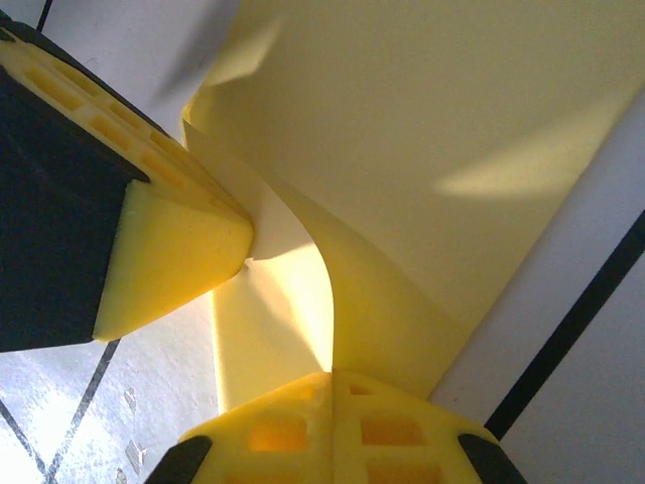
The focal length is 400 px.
Determine whether the surface at (629,376) is positioned at a distance of less than 130 mm from the camera.
yes
How much distance separates the camera from the surface at (514,315)? Answer in a sentence.
Its depth is about 80 mm.
i need the depth for the surface at (547,332)
Tell me briefly.
About 77 mm from the camera.
Camera distance of the surface at (532,429)? Answer in a sentence.
I'd estimate 78 mm.
What distance separates the surface at (514,315) from the surface at (632,187)? Tell me briefly.
32 mm or so.
Range to the surface at (632,187)? Tell me briefly.
Roughly 72 mm from the viewpoint.
Please report the distance between the lens and the surface at (375,313). Tell me briefly.
Depth: 92 mm.
The surface at (538,184) and the surface at (532,429): distance? Tell me briefly.
~49 mm
